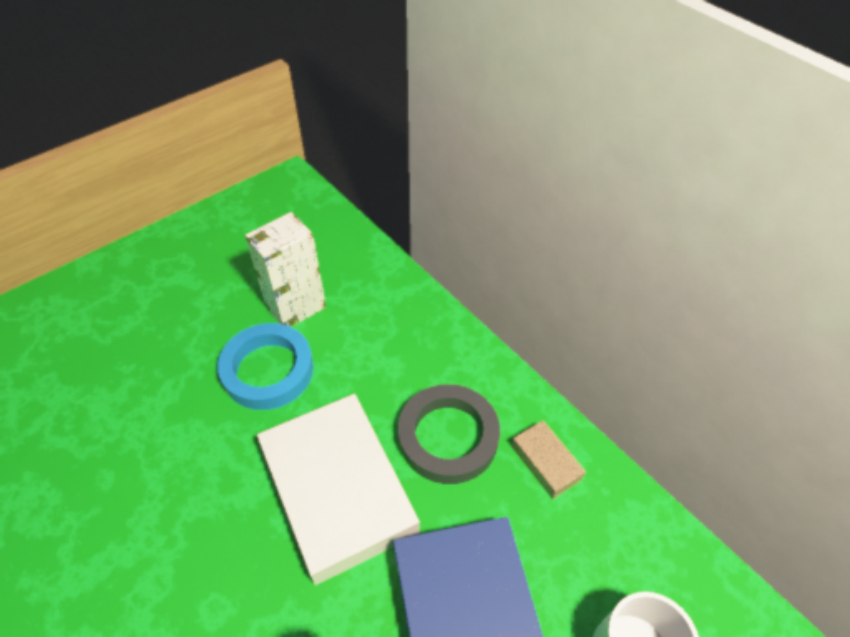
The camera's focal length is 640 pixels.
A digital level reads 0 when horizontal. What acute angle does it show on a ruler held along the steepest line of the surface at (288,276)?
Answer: around 90 deg
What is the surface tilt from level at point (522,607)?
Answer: around 0 deg
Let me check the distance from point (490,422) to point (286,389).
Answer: around 9 inches
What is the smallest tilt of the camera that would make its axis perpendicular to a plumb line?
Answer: around 52 deg
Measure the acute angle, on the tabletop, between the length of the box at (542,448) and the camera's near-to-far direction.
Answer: around 33 deg
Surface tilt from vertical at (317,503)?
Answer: around 90 deg
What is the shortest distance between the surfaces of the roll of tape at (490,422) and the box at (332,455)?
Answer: around 1 inch
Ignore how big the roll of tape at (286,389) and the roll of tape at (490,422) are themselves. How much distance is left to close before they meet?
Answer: around 5 inches
